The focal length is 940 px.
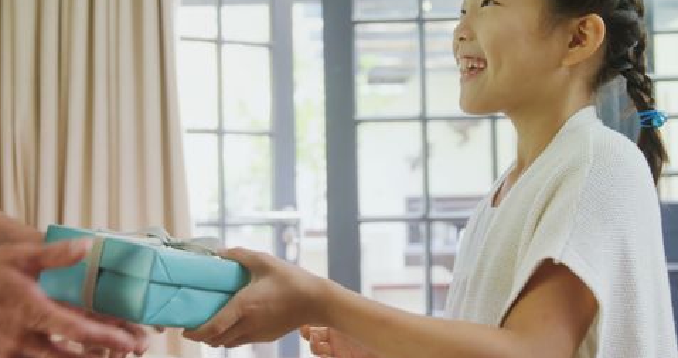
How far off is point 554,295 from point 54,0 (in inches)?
108

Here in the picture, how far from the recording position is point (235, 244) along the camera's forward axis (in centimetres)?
419

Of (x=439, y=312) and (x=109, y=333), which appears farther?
(x=439, y=312)

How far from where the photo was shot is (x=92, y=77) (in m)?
3.40

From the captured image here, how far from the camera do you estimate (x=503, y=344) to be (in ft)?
3.30

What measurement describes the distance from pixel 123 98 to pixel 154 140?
190 millimetres

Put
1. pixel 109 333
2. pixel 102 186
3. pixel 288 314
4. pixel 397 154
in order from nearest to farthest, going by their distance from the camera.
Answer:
pixel 109 333
pixel 288 314
pixel 102 186
pixel 397 154

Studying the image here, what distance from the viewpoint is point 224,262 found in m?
1.00

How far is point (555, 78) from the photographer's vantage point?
1.30 metres

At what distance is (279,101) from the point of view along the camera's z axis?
4.12 meters

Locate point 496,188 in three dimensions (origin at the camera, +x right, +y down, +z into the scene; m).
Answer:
(0.24, 0.02, 1.45)

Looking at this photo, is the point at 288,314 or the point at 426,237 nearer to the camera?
the point at 288,314

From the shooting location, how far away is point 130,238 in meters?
1.01

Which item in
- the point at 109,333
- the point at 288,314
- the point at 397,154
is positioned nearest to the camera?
the point at 109,333

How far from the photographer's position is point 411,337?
3.37 ft

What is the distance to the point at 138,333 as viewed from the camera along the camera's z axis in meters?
0.94

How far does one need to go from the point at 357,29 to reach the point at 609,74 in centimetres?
253

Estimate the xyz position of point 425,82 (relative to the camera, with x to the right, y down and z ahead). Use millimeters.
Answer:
(353, -393, 3856)

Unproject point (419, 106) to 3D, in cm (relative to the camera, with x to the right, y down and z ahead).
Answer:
(33, -30, 390)

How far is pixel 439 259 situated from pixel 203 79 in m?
1.26

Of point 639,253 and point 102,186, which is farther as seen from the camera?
point 102,186

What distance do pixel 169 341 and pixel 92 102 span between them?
915 mm

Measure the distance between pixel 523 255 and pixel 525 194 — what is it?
104 mm
